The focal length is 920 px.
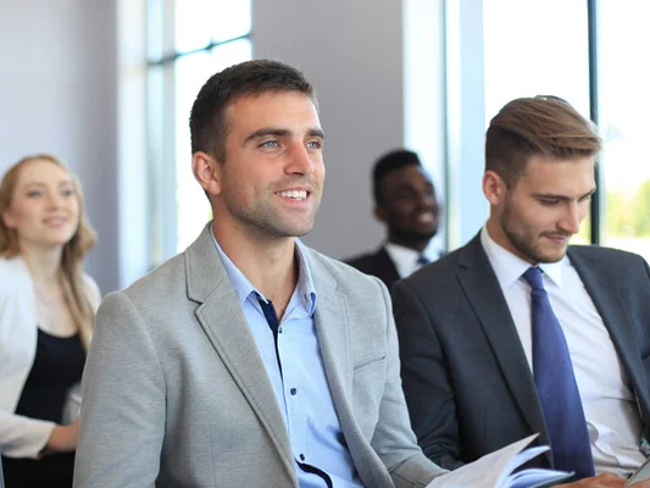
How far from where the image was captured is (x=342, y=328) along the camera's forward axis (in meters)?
1.95

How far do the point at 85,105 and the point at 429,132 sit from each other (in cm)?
360

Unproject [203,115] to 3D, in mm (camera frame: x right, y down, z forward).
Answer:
(-264, -279, 1983)

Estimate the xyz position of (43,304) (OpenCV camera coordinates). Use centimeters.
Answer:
(-105, 22, 340)

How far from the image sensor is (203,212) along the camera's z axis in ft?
23.6

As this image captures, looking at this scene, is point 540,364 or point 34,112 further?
point 34,112

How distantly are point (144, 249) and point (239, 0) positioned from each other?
223 cm

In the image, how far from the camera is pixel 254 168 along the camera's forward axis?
1.88m

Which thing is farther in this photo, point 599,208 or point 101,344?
point 599,208

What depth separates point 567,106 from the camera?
8.16 feet

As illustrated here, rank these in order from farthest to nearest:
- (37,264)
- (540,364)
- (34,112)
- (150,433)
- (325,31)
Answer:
(34,112) > (325,31) > (37,264) > (540,364) > (150,433)

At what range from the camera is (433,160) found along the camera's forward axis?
4.98 m

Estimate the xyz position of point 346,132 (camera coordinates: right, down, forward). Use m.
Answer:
(0.12, -0.63, 5.18)

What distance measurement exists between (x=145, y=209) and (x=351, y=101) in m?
3.08

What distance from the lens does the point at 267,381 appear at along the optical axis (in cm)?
175

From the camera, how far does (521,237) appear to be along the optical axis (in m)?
2.44

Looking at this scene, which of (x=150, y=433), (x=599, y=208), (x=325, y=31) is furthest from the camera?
(x=325, y=31)

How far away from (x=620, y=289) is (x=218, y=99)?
1.29 metres

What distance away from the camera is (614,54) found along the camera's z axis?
14.3 ft

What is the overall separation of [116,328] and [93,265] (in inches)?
236

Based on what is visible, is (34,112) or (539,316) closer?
(539,316)

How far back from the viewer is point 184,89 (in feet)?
24.7

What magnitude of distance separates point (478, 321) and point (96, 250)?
564cm
